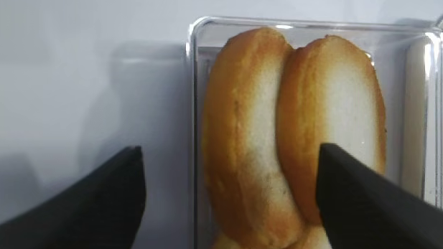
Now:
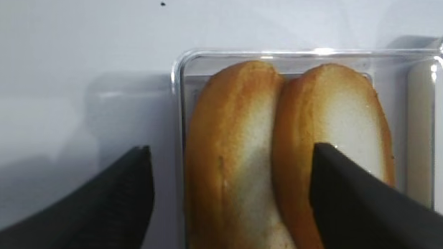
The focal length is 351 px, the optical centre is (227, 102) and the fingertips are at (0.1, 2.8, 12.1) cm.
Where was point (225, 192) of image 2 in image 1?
[238, 132]
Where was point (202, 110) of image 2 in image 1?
[222, 62]
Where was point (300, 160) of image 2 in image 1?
[302, 116]
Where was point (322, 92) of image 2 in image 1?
[325, 59]
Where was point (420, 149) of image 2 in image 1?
[413, 123]
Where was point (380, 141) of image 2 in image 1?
[375, 113]
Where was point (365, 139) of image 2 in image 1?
[361, 109]
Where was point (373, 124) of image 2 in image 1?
[370, 97]
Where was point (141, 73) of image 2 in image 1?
[158, 43]
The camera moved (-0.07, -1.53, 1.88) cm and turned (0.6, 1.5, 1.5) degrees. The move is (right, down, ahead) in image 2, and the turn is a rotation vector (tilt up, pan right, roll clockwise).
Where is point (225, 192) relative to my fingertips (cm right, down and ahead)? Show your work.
Same point in image 1: (238, 132)
Lens distortion: small
Without the rotation = (238, 132) rotated by (-0.6, -1.5, -1.5) degrees = (230, 136)
Shift in y = 136 - 192 = -56 px
Pixels from centre = 136 - 102 = 34 px
Depth = (focal length * move down - pixels from centre * move ahead) / shift = (351 * (-1.53) - 34 * 1.88) / (-56) = (-537.03 - 63.92) / (-56) = -600.95 / (-56) = 10.7 cm
Right of the camera = (x - centre x) * depth / focal length = (225 - 227) * 10.7 / 351 = -0.1 cm
Down from the camera = (y - centre y) * depth / focal length = (192 - 102) * 10.7 / 351 = 2.7 cm
Offset = (right, down, depth) - fingertips = (-0.1, 2.7, 10.7) - (0.1, 2.8, 12.1) = (-0.2, -0.1, -1.4) cm
Between the fingers? yes
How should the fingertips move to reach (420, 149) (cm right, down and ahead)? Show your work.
Same point in image 1: (413, 123)
Lens distortion: small
Without the rotation = (413, 123) rotated by (-0.6, -1.5, -1.5) degrees = (402, 122)
Shift in y = 122 - 149 = -27 px
Pixels from centre = 122 - 102 = 20 px
Depth = (focal length * move down - pixels from centre * move ahead) / shift = (351 * (-1.53) - 20 * 1.88) / (-27) = (-537.03 - 37.6) / (-27) = -574.63 / (-27) = 21.3 cm
Right of the camera = (x - centre x) * depth / focal length = (420 - 227) * 21.3 / 351 = 11.7 cm
Down from the camera = (y - centre y) * depth / focal length = (149 - 102) * 21.3 / 351 = 2.9 cm
Offset = (right, down, depth) - fingertips = (11.7, 2.9, 21.3) - (0.1, 2.8, 12.1) = (11.6, 0.1, 9.2) cm
Between the fingers? no
